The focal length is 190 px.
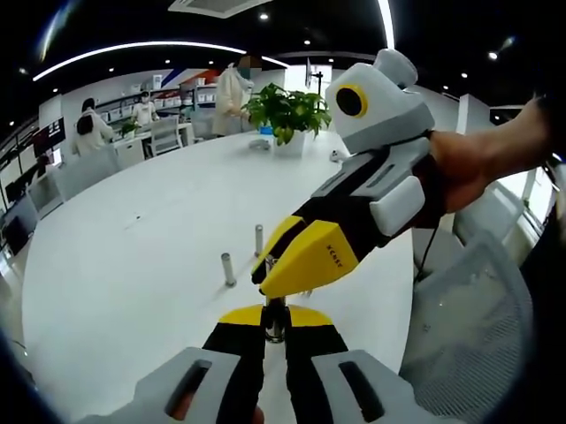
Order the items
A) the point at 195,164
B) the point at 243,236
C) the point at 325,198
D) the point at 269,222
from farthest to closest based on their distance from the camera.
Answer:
the point at 195,164 → the point at 269,222 → the point at 243,236 → the point at 325,198

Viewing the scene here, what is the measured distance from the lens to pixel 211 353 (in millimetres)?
56

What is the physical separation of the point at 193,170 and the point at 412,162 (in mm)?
698

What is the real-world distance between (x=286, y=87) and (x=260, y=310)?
6.38m

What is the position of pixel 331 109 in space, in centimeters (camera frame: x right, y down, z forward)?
(4.3, -8.9, 12.7)

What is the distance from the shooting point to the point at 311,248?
7.9 centimetres

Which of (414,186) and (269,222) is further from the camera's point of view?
(269,222)

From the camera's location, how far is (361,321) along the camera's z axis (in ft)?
0.68

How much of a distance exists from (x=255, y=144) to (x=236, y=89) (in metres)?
0.78

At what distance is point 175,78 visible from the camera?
12.298 feet

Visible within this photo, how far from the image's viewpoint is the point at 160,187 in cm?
51.8

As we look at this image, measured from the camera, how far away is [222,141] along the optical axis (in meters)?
1.08

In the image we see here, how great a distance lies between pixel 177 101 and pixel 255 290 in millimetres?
5919

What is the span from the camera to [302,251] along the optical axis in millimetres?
80

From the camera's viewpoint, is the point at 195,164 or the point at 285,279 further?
the point at 195,164

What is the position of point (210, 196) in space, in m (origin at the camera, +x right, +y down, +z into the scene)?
(-0.178, -0.061, 0.471)

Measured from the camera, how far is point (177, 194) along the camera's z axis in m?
0.48
